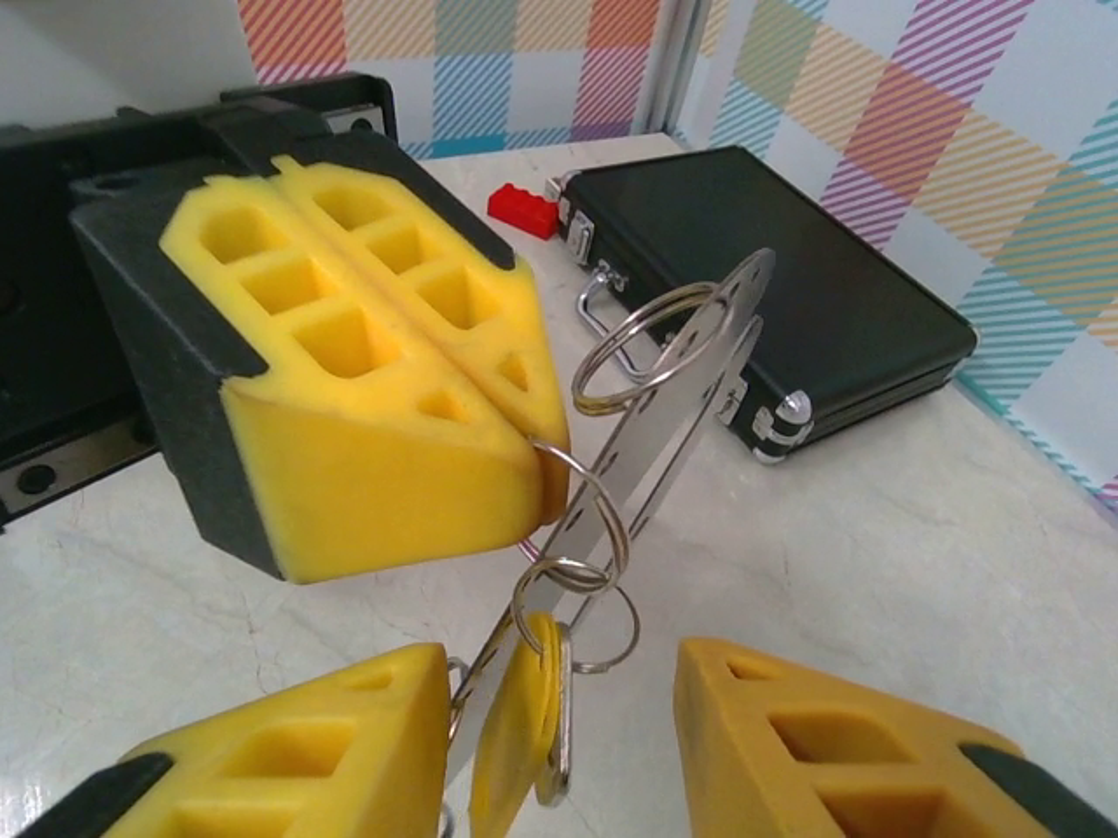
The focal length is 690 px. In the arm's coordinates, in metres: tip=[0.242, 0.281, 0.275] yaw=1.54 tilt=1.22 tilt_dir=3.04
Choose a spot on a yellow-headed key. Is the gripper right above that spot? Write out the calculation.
Yellow-headed key: pixel (507, 728)
Spot straight below the gripper: (561, 680)
Gap right in the image ≈ -0.006 m
Gap up in the image ≈ -0.002 m
Image right, in the arm's axes = (cos(yaw), sin(yaw)) = (cos(1.54), sin(1.54)) = (0.031, 1.000)
Image up, in the arm's axes = (-sin(yaw), cos(yaw)) = (-1.000, 0.031)
Move = gap right * image right + gap up * image up = -0.006 * (0.031, 1.000) + (-0.002) * (-1.000, 0.031) = (0.002, -0.006) m
Goal = tip + move = (0.242, 0.281) + (0.002, -0.006) = (0.244, 0.275) m
Distance to move = sqrt(0.002^2 + (-0.006)^2) = 0.006 m
Lined up (within 0.02 m)? 0.006 < 0.02, so yes
